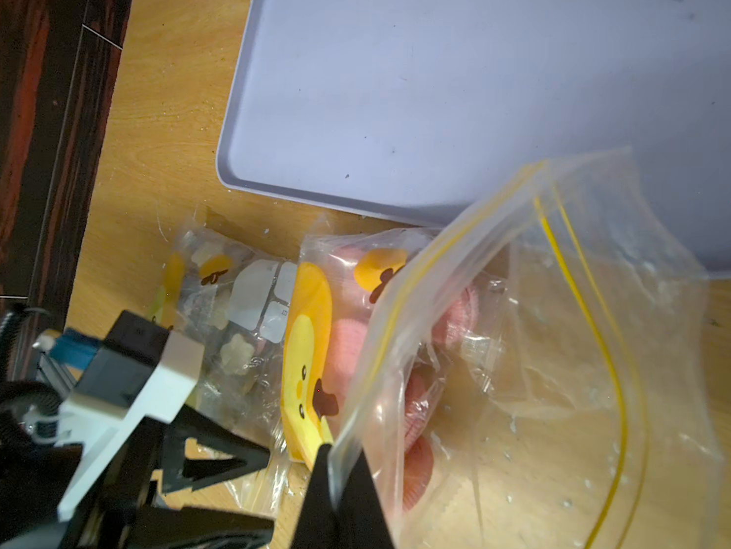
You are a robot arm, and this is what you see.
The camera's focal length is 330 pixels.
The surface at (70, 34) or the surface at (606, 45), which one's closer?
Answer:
the surface at (606, 45)
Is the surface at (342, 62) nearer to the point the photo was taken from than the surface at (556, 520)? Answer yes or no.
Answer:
no
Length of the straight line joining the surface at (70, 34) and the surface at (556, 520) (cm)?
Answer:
roughly 84.7 cm
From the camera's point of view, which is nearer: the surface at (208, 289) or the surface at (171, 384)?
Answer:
the surface at (171, 384)
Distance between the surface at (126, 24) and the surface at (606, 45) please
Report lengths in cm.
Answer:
roughly 76.6 cm
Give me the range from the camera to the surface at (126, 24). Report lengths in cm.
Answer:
roughly 57.0 cm
